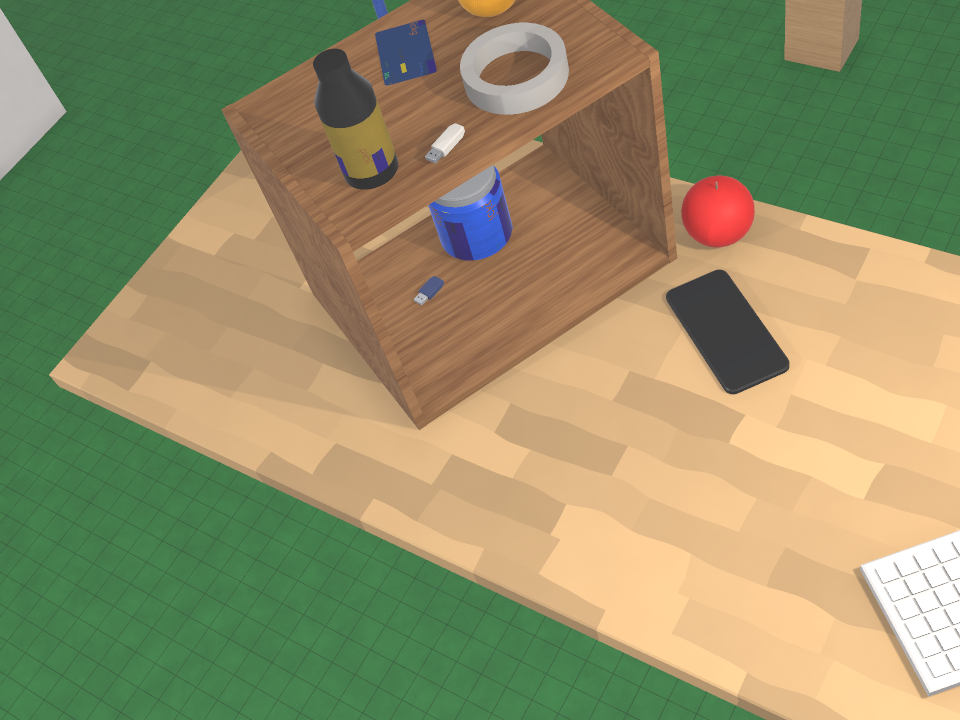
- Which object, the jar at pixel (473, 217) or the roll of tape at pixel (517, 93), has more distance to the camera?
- The jar
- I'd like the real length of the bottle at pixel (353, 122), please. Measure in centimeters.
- 13.6 cm
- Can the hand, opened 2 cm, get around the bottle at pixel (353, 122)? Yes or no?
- No
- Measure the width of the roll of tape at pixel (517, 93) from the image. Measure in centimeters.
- 10.1 cm
